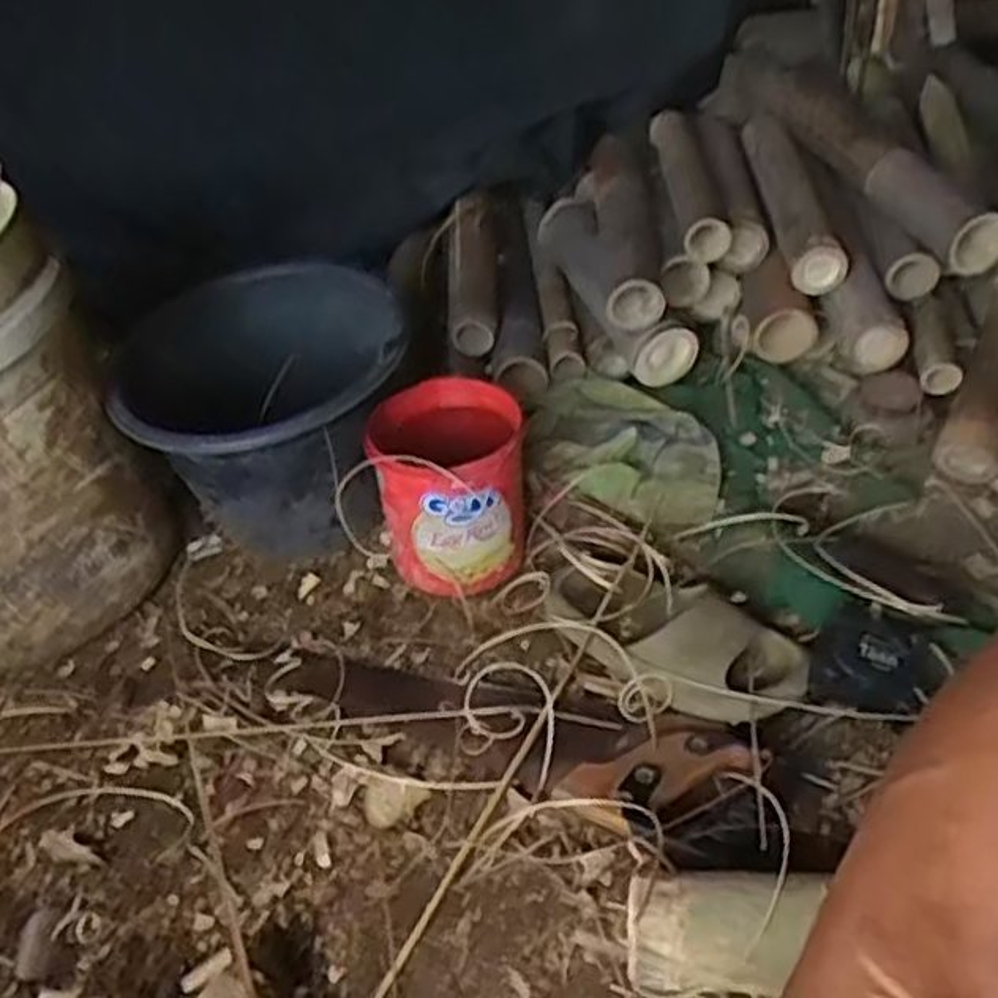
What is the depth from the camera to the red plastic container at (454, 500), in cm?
99.5
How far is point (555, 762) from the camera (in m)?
0.861
